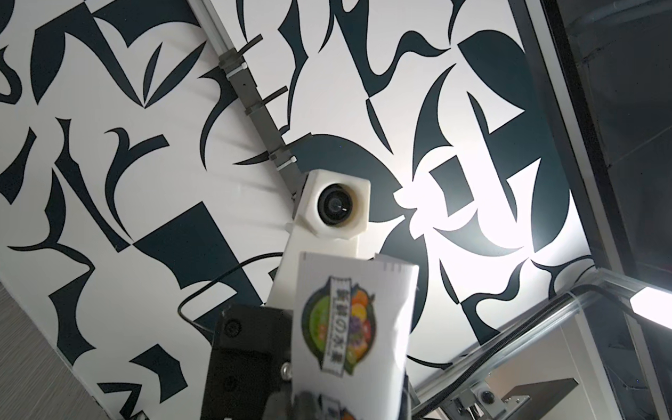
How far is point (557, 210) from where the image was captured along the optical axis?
0.766 metres

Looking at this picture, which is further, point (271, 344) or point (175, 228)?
point (175, 228)

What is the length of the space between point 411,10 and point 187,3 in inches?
14.35

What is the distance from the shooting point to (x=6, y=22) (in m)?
0.461

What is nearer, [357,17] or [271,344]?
[271,344]

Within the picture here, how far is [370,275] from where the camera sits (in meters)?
0.087

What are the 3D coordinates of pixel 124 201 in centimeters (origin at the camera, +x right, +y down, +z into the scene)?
(-35.3, -1.4, 54.8)

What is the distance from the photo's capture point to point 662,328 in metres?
0.661

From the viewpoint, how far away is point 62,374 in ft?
1.568

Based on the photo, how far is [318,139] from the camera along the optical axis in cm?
61.7

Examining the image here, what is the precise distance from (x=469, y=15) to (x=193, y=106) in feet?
1.607

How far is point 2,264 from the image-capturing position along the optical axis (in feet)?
1.666

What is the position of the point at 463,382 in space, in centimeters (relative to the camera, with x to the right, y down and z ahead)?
(24.1, 31.5, 73.6)

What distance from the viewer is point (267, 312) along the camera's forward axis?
0.163 m

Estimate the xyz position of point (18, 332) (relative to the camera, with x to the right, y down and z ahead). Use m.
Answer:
(-0.443, 0.160, 0.437)

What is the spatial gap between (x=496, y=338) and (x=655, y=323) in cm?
23.6

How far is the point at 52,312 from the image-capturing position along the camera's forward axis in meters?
0.542

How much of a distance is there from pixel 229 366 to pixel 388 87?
56.3 cm

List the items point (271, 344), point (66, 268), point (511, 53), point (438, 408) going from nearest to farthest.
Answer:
1. point (271, 344)
2. point (66, 268)
3. point (511, 53)
4. point (438, 408)

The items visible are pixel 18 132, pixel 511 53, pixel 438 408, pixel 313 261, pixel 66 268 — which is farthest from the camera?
pixel 438 408

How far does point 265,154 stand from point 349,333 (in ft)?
1.787

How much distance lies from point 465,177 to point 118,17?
0.639 m
